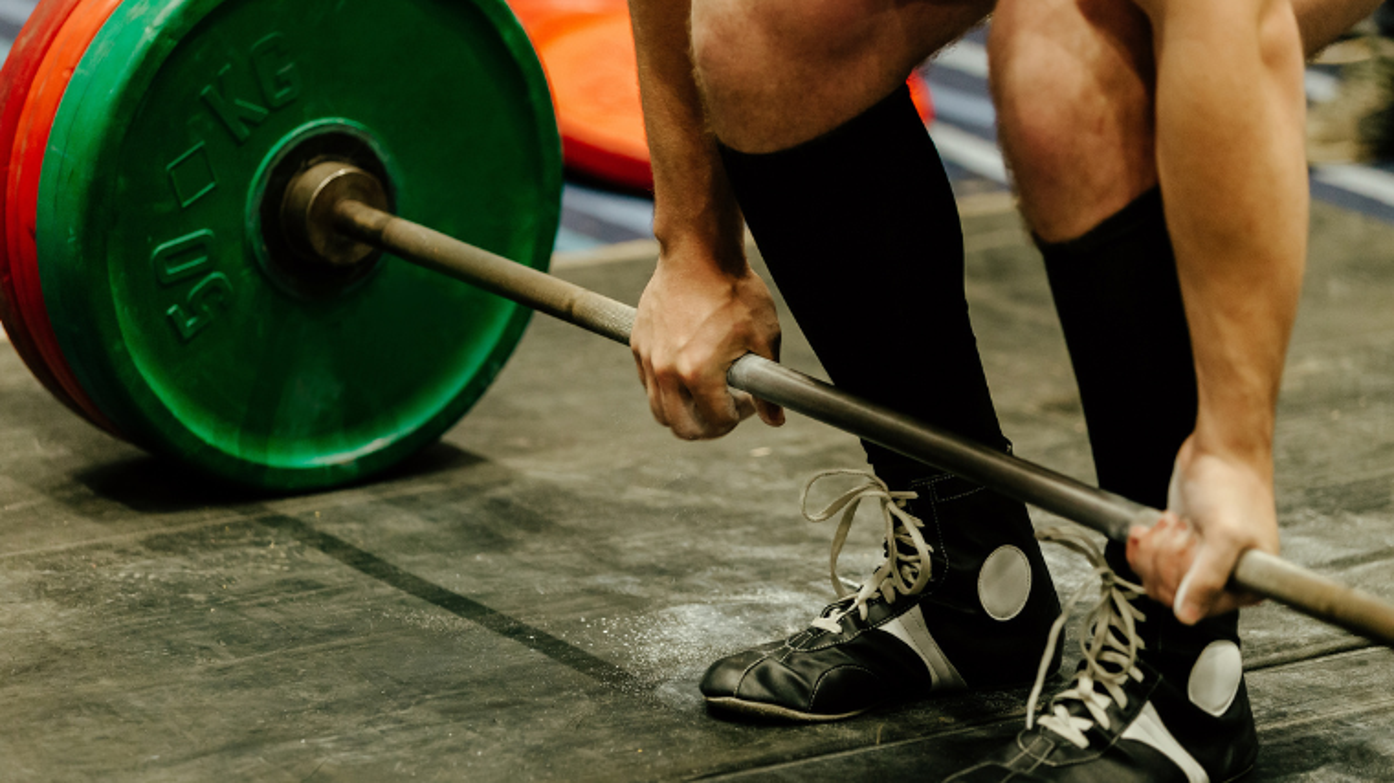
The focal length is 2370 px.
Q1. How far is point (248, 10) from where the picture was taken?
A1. approximately 1.856 meters

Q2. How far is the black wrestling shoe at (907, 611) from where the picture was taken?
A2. approximately 1.589 meters

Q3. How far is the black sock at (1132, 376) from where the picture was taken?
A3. approximately 1.409 meters

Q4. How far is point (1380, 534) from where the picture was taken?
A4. approximately 1.883 meters

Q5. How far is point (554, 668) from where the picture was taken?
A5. approximately 1.629 meters

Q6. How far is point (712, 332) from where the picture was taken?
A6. approximately 1.514 meters

